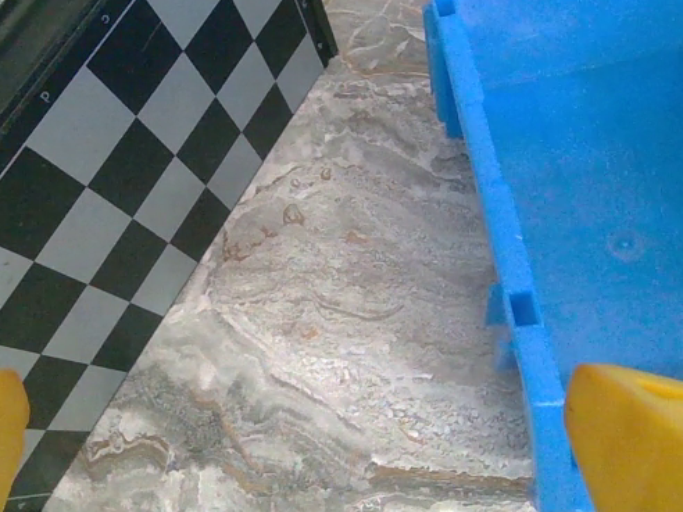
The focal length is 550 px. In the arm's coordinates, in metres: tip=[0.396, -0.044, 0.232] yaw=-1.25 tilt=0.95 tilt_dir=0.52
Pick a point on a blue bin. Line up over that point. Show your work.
Blue bin: at (575, 22)
Where the gripper would land: (408, 449)
Error right in the picture ≈ 0.114 m
Error up in the picture ≈ 0.202 m
Picture right, in the arm's axes = (cos(yaw), sin(yaw)) = (cos(-1.25), sin(-1.25)) = (0.315, -0.949)
Picture up, in the arm's axes = (-sin(yaw), cos(yaw)) = (0.949, 0.315)
Move = error right · picture right + error up · picture up = 0.114 · (0.315, -0.949) + 0.202 · (0.949, 0.315) = (0.228, -0.045) m
Target = tip + move = (0.396, -0.044) + (0.228, -0.045) = (0.624, -0.089) m
Distance to move = √(0.228² + (-0.045)²) = 0.232 m
Lined up already (within 0.02 m)? 0.232 ≥ 0.02, so no
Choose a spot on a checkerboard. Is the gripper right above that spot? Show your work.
Checkerboard: at (53, 282)
Where the gripper would land: (408, 449)
Error right in the picture ≈ -0.147 m
Error up in the picture ≈ 0.068 m
Picture right, in the arm's axes = (cos(yaw), sin(yaw)) = (cos(-1.25), sin(-1.25)) = (0.315, -0.949)
Picture up, in the arm's axes = (-sin(yaw), cos(yaw)) = (0.949, 0.315)
Move = error right · picture right + error up · picture up = -0.147 · (0.315, -0.949) + 0.068 · (0.949, 0.315) = (0.018, 0.161) m
Target = tip + move = (0.396, -0.044) + (0.018, 0.161) = (0.414, 0.117) m
Distance to move = √(0.018² + 0.161²) = 0.162 m
Lined up (within 0.02 m)? 0.162 ≥ 0.02, so no
